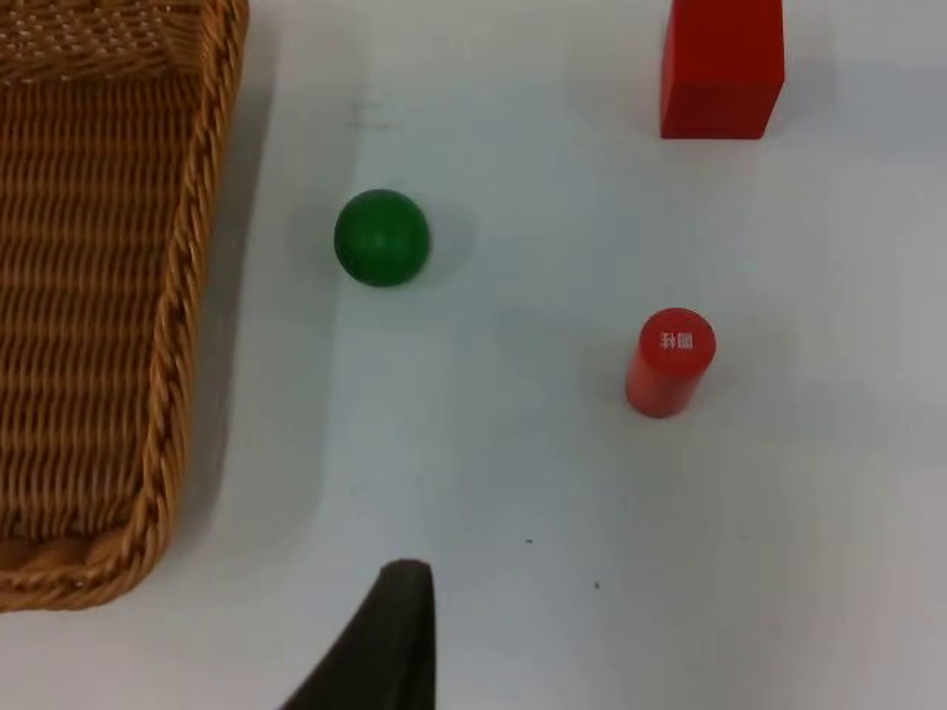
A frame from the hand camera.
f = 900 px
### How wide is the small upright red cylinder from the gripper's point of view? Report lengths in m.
0.027 m

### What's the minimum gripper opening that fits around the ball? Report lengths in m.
0.044 m

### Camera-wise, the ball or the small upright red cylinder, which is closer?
the small upright red cylinder

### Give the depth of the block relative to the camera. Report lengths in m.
0.394 m

